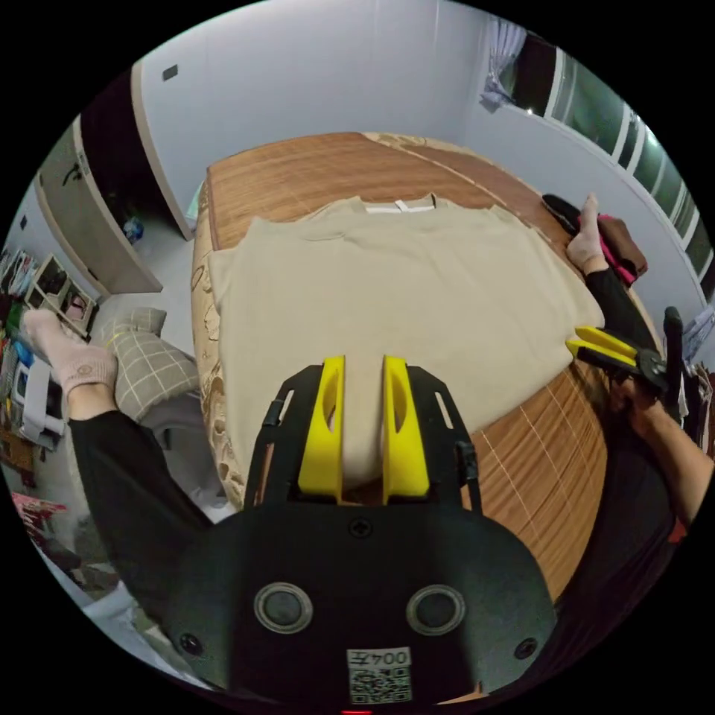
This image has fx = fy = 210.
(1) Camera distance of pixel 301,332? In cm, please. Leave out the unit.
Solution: 18.6
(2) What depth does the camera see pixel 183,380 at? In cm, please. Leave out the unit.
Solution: 28.4
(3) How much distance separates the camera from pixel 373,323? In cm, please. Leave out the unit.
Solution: 19.8
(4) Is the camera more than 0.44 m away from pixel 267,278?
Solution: nope
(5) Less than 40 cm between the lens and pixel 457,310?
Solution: yep
